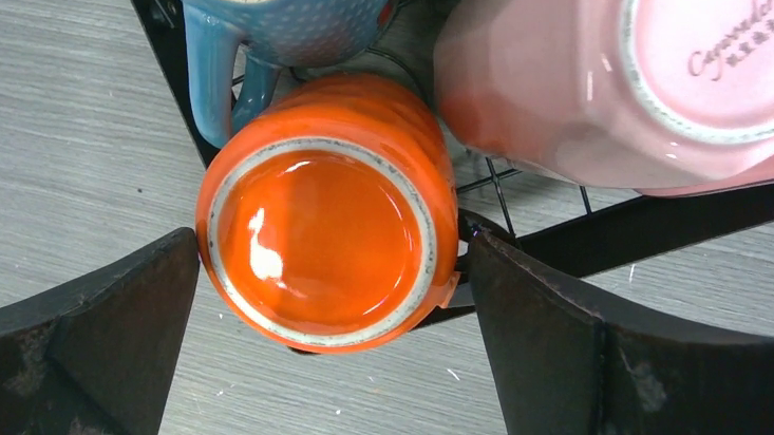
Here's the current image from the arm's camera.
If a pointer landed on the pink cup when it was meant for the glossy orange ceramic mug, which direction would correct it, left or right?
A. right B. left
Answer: B.
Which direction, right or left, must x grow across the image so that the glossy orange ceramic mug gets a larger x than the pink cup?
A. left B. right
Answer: A.
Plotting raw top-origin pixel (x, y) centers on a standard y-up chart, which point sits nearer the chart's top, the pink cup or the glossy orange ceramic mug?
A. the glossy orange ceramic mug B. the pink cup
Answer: A.
